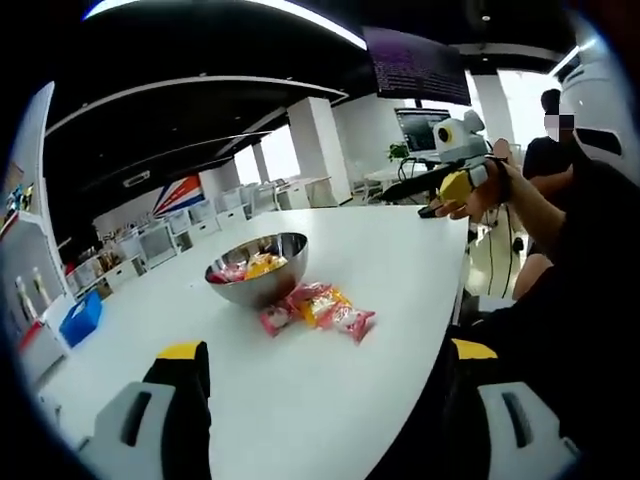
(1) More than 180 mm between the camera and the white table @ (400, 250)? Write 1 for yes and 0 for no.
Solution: 1
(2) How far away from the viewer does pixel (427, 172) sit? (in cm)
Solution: 29.2
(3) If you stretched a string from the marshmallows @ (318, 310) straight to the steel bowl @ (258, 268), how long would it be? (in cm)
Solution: 13.5
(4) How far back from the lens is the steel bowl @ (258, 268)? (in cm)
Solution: 35.5
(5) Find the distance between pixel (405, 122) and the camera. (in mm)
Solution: 777
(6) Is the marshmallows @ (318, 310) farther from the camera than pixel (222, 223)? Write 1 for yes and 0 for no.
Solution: 0
